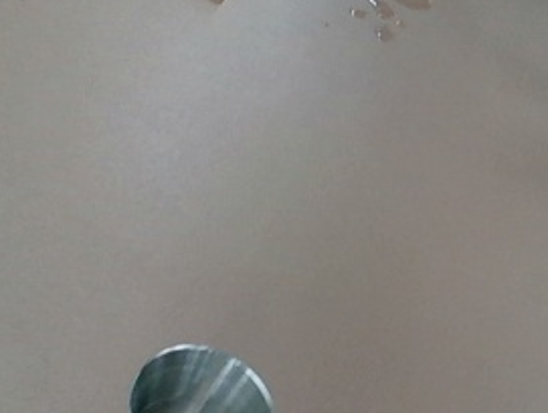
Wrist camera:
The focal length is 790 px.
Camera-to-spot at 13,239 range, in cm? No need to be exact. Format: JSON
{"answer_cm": 40}
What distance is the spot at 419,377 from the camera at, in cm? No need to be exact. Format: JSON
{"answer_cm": 44}
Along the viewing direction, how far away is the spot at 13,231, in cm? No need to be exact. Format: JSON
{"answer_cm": 40}
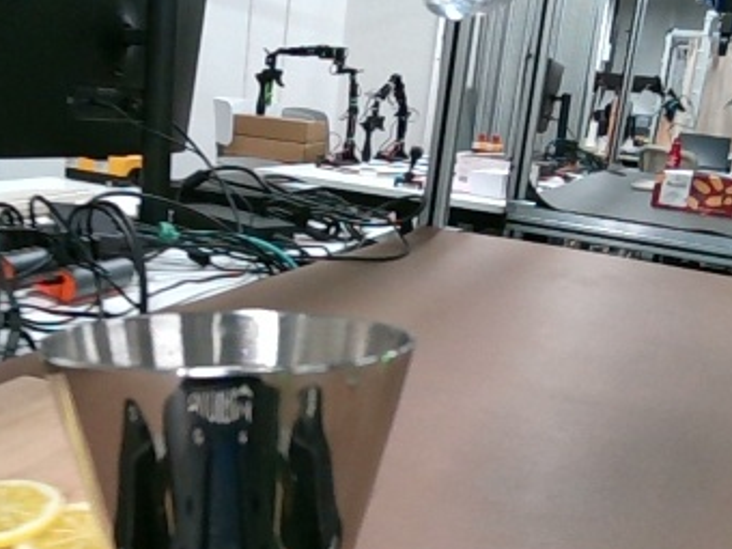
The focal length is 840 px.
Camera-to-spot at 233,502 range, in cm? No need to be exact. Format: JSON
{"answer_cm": 9}
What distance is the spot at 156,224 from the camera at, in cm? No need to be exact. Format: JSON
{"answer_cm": 109}
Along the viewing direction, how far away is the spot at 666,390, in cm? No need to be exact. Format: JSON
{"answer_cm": 71}
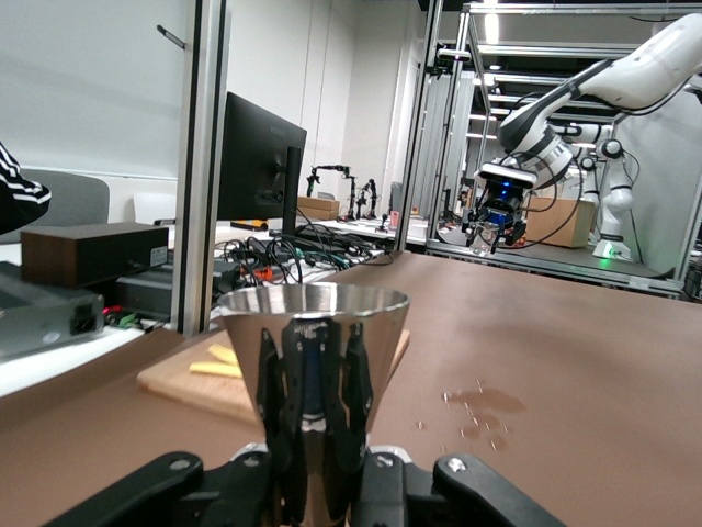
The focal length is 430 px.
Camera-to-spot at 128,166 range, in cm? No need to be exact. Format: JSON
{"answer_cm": 263}
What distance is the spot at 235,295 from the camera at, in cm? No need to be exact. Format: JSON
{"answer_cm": 13}
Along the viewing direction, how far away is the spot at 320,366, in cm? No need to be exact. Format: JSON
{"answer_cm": 9}
